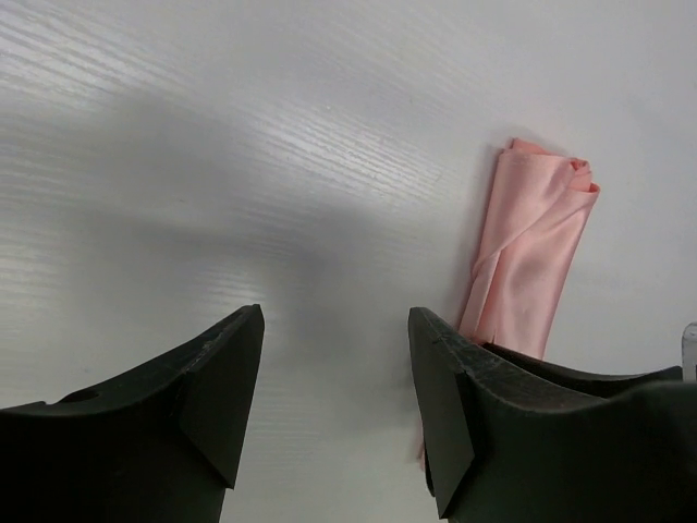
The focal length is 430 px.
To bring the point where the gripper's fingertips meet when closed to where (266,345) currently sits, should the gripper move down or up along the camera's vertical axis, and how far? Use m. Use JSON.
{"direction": "down", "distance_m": 0.027}

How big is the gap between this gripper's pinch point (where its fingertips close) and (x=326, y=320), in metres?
0.10

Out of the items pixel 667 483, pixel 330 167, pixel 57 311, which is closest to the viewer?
pixel 667 483

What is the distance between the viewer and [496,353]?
11.40 inches

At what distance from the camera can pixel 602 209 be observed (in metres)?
0.34

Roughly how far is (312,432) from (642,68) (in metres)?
0.35

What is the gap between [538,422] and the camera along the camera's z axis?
4.9 cm

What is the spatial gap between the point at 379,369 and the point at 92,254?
18.0 centimetres

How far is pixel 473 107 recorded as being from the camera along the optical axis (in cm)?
25.2

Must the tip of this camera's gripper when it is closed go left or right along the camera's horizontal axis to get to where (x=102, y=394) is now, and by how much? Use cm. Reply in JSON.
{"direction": "left", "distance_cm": 3.8}

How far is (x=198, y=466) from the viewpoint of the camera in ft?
0.29

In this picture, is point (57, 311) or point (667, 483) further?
point (57, 311)

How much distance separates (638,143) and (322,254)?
276mm

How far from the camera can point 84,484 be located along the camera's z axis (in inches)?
2.21

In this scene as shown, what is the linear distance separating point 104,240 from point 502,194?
22.2 cm

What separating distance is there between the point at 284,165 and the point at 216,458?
0.486ft

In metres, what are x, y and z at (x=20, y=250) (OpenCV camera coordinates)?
(-0.136, -0.007, 0.173)

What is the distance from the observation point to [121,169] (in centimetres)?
18.1

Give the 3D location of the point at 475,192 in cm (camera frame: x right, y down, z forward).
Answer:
(7.9, -4.8, 27.3)

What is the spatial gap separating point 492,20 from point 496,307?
178 millimetres

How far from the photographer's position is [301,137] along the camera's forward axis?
212mm

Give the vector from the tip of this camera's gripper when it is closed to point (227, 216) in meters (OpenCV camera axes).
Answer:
(-0.055, -0.041, 0.057)

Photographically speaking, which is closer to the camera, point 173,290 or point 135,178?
point 135,178

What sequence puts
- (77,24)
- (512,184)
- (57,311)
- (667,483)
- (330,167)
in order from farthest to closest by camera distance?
(512,184) > (330,167) > (57,311) > (77,24) > (667,483)

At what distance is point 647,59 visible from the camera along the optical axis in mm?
306

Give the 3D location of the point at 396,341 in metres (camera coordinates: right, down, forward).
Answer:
(0.030, 0.049, 0.282)

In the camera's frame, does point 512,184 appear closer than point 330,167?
No
